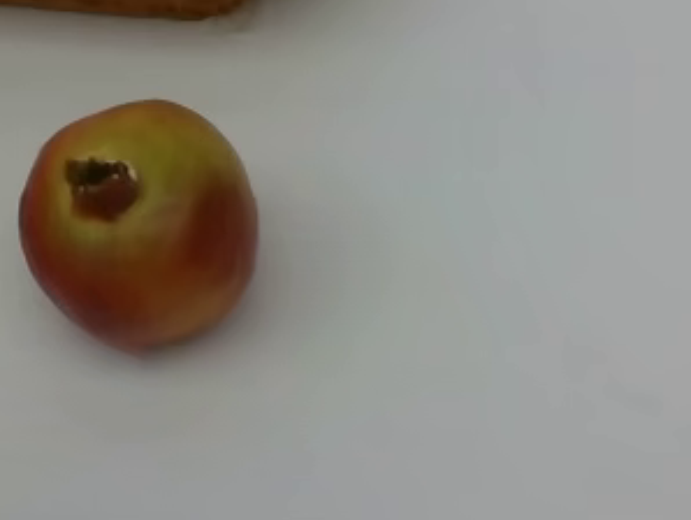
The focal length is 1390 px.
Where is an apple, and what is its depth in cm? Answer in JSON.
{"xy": [137, 221], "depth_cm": 39.7}
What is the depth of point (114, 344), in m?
0.437
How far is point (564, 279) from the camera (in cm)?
45.9
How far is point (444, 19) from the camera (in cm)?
54.5
